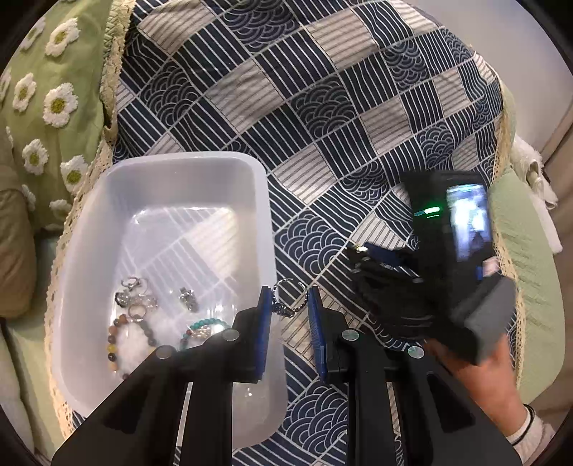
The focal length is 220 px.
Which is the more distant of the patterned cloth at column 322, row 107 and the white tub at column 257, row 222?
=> patterned cloth
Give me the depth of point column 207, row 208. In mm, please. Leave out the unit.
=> 274
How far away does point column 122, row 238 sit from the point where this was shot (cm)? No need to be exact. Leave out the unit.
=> 23
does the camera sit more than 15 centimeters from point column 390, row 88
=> yes
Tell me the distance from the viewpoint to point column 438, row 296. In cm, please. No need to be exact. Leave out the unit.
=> 10
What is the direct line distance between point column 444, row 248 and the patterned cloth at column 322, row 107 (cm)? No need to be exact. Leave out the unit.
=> 24
